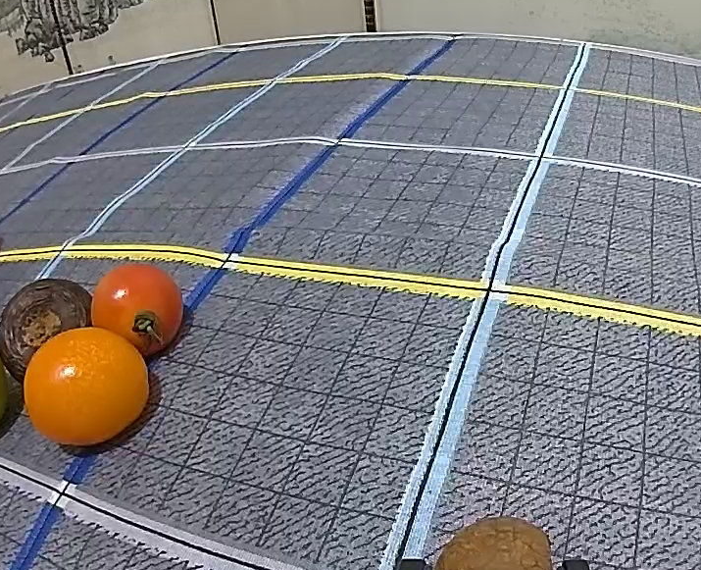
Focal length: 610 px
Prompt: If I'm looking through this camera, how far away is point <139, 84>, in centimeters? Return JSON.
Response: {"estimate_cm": 52.7}

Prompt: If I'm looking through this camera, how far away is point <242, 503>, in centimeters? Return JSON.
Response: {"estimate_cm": 14.5}

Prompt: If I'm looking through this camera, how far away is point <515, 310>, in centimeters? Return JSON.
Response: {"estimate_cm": 18.5}

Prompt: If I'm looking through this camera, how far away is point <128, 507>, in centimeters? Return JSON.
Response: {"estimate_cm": 15.1}

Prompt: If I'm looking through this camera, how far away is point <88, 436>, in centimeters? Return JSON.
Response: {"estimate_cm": 15.9}

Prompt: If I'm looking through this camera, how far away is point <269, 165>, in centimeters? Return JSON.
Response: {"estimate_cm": 30.4}

